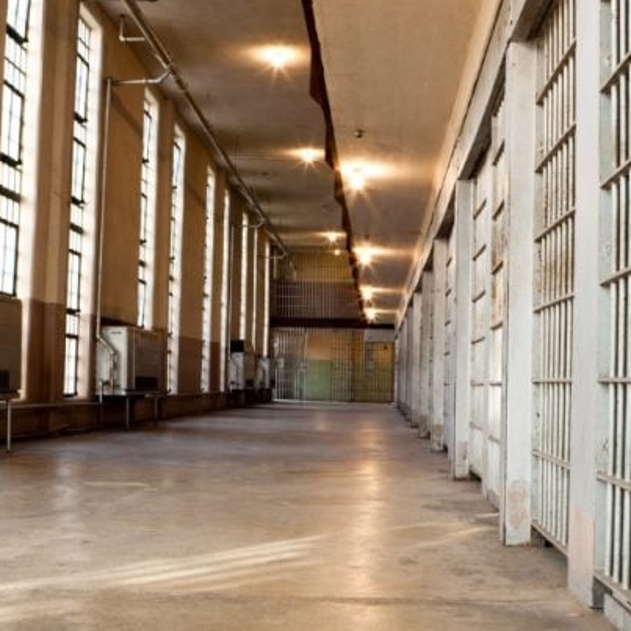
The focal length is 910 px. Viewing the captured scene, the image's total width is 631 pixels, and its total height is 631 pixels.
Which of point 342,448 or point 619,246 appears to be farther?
point 342,448

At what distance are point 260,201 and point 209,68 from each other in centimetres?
1370

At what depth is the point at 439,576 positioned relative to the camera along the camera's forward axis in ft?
15.9

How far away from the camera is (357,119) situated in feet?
39.6

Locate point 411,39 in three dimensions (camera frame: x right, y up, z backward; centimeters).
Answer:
(95, 274, -910)

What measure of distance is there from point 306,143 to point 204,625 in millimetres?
23327

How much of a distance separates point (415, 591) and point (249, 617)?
963 mm

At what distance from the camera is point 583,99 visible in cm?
455

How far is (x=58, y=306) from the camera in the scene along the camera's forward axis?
1509 cm

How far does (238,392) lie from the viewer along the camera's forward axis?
33.1 m

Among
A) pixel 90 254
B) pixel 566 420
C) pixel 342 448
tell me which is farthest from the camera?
pixel 90 254

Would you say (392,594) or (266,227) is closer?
(392,594)

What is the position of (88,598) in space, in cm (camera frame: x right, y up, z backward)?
(-105, -132, -420)

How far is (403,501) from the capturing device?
791 centimetres

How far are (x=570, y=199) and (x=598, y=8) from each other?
3.79 ft

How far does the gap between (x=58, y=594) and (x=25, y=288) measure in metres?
11.0

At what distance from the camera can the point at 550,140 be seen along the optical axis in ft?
19.3

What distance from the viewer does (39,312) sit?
48.5ft

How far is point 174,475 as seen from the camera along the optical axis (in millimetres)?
9587

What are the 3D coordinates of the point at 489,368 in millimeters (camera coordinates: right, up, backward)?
(1637, -502, -8489)

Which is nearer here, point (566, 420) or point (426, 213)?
point (566, 420)

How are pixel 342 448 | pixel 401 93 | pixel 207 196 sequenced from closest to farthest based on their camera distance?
pixel 401 93, pixel 342 448, pixel 207 196

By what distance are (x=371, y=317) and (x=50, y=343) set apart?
30560 mm
